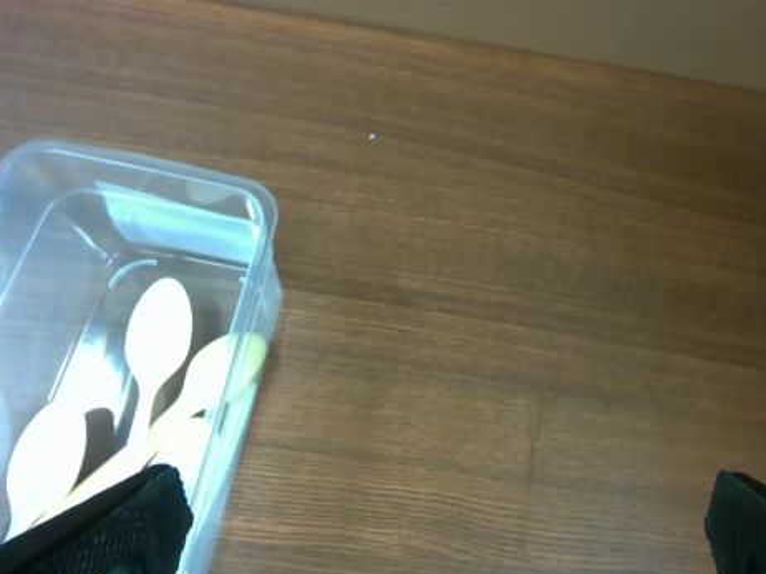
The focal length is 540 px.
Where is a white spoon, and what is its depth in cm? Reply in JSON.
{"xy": [161, 317], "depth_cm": 31.5}
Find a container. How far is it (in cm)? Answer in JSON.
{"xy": [121, 218], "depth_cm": 31.1}
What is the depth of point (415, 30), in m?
0.445
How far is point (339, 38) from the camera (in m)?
0.432
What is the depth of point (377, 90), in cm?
41.9
